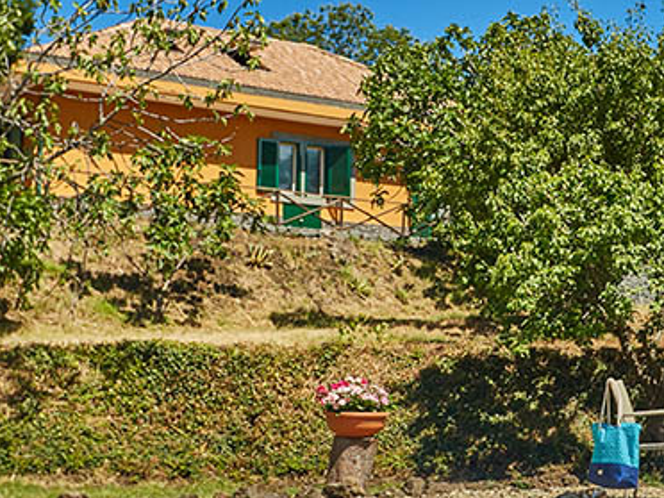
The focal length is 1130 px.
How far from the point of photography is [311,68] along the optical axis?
30899 millimetres

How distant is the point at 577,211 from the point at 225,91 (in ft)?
21.6

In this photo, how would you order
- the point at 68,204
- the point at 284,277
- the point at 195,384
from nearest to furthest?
the point at 195,384 < the point at 68,204 < the point at 284,277

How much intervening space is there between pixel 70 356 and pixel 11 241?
2.81 metres

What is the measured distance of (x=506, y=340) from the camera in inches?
541

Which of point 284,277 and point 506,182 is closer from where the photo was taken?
point 506,182

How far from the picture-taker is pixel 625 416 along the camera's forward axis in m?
11.5

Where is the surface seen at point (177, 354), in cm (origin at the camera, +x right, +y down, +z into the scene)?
(-188, 130, 1441)

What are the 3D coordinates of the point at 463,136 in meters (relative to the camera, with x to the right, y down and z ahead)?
(2.26, -1.93, 19.19)

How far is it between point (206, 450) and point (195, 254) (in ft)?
27.8

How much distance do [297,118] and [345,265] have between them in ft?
14.8

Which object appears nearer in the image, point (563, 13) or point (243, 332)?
point (243, 332)

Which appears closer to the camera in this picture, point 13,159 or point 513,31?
point 13,159

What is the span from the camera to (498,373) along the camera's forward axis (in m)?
14.9

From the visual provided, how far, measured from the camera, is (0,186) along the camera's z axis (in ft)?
49.6

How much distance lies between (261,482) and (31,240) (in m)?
4.81

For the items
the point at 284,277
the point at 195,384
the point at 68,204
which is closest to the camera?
the point at 195,384

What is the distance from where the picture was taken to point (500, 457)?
45.1 feet

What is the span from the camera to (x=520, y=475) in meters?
13.3

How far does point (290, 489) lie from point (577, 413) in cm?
428

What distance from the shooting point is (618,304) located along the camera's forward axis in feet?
42.8

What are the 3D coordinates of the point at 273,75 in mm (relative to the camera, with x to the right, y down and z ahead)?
(-1383, -4280, 28221)

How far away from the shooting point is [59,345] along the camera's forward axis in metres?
14.8
